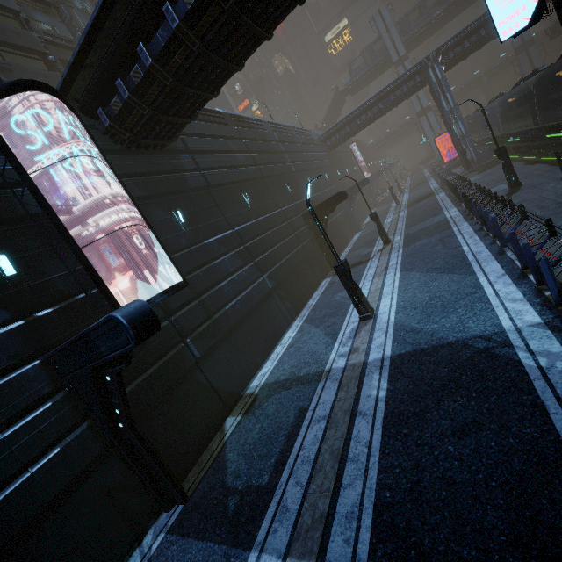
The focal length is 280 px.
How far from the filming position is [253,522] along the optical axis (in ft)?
18.4

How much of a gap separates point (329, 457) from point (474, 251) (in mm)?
10065

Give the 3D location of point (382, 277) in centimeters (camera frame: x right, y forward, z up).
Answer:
(518, 1434, 16)

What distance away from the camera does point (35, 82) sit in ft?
24.2

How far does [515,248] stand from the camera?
8281 mm

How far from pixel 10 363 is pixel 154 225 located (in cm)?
607

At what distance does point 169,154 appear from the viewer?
12688 mm

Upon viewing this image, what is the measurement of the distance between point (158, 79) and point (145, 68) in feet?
1.34

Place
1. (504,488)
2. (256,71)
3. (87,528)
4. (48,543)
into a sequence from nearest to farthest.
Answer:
(504,488), (48,543), (87,528), (256,71)

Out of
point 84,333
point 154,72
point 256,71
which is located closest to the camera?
point 84,333

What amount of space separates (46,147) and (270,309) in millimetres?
10351

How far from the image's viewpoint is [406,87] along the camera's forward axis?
29578 millimetres

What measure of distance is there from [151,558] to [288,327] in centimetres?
1020

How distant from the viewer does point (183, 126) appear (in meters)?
11.3

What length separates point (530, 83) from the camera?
42000 millimetres

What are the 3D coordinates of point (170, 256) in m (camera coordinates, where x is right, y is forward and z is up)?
(-3.88, 9.88, 0.85)

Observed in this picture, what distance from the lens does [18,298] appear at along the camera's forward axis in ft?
22.0

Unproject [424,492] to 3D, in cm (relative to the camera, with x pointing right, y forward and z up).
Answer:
(229, 448, -336)

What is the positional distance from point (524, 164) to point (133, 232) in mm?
25451

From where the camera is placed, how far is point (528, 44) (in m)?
40.6

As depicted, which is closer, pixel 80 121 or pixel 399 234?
pixel 80 121

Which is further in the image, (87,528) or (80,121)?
(80,121)

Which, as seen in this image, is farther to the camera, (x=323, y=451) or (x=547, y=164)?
(x=547, y=164)
